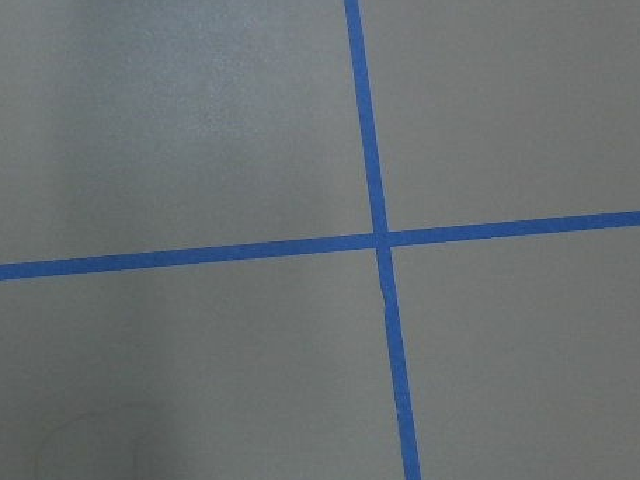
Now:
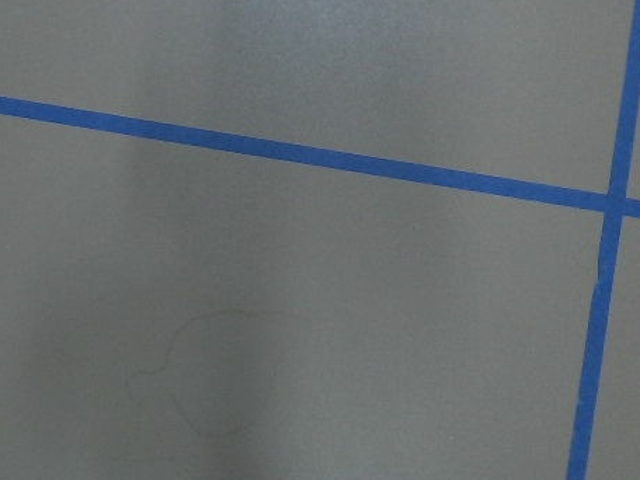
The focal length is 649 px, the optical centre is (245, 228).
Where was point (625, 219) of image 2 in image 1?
[393, 250]
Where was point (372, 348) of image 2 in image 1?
[212, 415]
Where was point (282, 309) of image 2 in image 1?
[126, 402]
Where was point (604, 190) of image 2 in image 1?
[370, 229]
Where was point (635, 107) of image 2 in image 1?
[376, 157]
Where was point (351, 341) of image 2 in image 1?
[193, 414]
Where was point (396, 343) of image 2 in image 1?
[232, 404]
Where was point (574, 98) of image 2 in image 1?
[326, 162]
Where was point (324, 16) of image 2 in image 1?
[107, 142]
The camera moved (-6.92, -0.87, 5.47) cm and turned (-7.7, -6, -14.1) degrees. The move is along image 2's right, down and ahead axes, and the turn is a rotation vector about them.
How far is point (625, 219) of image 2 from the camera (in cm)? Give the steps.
In image 1: (393, 250)
Lens distortion: small
With the camera's turn undone = (393, 250) rotated by (7.7, 6, 14.1) degrees = (467, 208)
Parallax in x = 467 − 625 = -158 px
Pixels from centre = 467 − 245 = 222 px
Depth = (focal length × move right − pixels from centre × move ahead) ÷ parallax = (649 × (-6.92) − 222 × 5.47) ÷ (-158) = (-4491.08 − 1214.34) ÷ (-158) = -5705.42 ÷ (-158) = 36.1 cm
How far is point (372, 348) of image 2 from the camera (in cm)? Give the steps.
In image 1: (212, 415)
Lens distortion: small
With the camera's turn undone = (212, 415) rotated by (7.7, 6, 14.1) degrees = (247, 319)
Parallax in x = 247 − 372 = -125 px
Pixels from centre = 247 − 245 = 2 px
Depth = (focal length × move right − pixels from centre × move ahead) ÷ parallax = (649 × (-6.92) − 2 × 5.47) ÷ (-125) = (-4491.08 − 10.94) ÷ (-125) = -4502.02 ÷ (-125) = 36.0 cm
